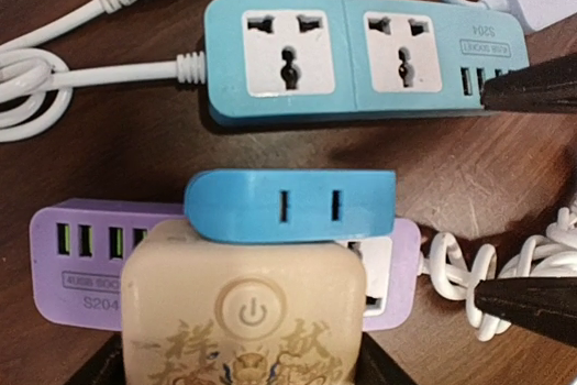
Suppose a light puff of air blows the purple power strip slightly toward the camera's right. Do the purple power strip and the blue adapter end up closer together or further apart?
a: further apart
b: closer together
b

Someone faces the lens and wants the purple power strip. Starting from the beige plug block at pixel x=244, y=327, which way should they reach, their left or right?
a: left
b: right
b

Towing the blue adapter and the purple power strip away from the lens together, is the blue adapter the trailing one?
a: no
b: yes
b

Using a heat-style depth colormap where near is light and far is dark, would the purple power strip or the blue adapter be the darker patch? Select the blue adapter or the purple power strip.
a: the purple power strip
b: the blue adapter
a

